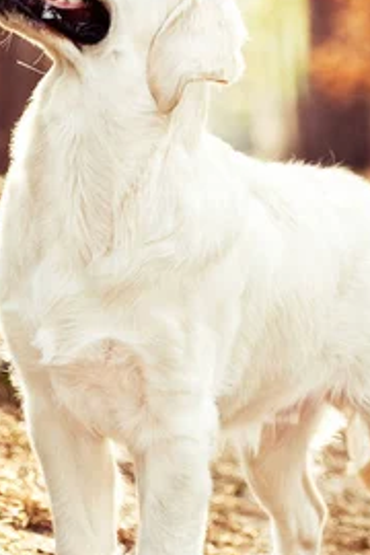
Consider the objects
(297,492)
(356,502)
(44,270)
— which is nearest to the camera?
(44,270)

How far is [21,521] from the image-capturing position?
5709 millimetres

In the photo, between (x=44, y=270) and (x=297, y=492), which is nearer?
(x=44, y=270)

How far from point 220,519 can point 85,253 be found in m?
2.71

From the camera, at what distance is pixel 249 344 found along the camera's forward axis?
4623mm

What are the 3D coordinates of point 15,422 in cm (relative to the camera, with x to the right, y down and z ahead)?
(-73, 62, 673)

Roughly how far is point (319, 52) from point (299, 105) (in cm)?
1158

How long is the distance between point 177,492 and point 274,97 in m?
73.4

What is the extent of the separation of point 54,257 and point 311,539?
5.16ft

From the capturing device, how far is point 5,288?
4.35 meters

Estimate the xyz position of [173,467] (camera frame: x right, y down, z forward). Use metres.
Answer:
(-0.03, 0.50, 4.20)

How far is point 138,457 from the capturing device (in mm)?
4296

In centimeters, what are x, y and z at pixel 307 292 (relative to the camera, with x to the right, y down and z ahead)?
(38, 5, 480)

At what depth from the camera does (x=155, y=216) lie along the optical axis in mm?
4349

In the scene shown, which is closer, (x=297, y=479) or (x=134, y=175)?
(x=134, y=175)

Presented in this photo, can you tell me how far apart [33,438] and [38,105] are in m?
0.94

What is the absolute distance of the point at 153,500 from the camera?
421cm

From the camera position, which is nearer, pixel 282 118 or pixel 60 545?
pixel 60 545

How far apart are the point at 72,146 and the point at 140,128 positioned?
0.65 feet

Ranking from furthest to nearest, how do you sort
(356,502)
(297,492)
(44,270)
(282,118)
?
1. (282,118)
2. (356,502)
3. (297,492)
4. (44,270)

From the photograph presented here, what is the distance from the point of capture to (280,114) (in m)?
71.5

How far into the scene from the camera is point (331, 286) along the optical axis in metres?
4.91

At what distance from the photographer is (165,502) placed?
4.20 meters
